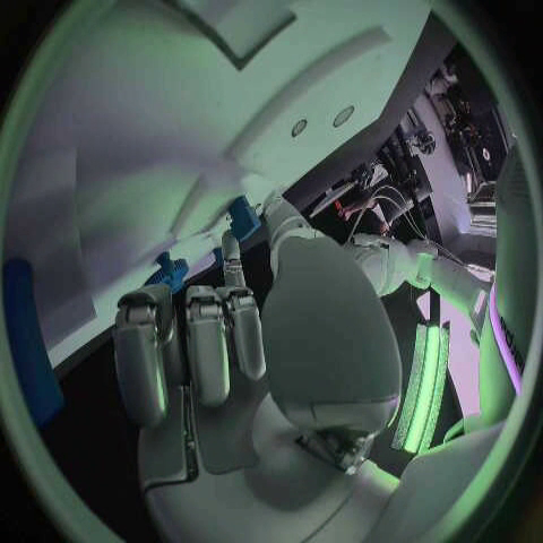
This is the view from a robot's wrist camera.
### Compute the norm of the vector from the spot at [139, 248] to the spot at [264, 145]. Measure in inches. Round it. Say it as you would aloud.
four inches

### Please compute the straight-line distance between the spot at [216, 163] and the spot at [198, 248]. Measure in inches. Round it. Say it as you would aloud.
five inches

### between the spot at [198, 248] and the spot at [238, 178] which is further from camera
the spot at [198, 248]

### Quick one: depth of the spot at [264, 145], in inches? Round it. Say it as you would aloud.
three inches

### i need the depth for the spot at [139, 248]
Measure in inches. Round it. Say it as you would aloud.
three inches

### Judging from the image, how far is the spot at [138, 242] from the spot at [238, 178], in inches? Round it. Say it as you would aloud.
three inches

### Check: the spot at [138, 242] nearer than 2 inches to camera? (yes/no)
no

